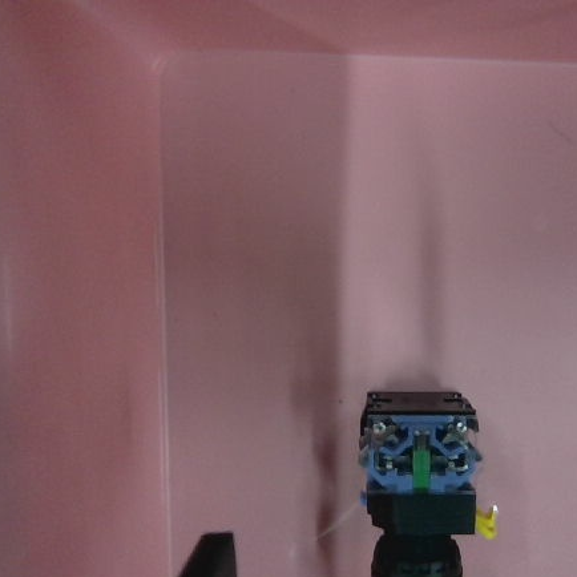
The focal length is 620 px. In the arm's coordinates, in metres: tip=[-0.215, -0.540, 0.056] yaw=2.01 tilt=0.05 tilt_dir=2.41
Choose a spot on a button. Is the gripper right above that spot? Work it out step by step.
Button: pixel (420, 513)
Where the gripper would land: (411, 511)
Error right in the picture ≈ 0.003 m
Error up in the picture ≈ -0.001 m
Picture right, in the arm's axes = (cos(yaw), sin(yaw)) = (cos(2.01), sin(2.01)) = (-0.425, 0.905)
Picture up, in the arm's axes = (-sin(yaw), cos(yaw)) = (-0.905, -0.425)
Move = error right × picture right + error up × picture up = 0.003 × (-0.425, 0.905) + (-0.001) × (-0.905, -0.425) = (0.000, 0.003) m
New position = tip + move = (-0.215, -0.540) + (0.000, 0.003) = (-0.215, -0.537) m
Distance to move = √(0.000² + 0.003²) = 0.003 m
Lined up (within 0.02 m)? 0.003 < 0.02, so yes
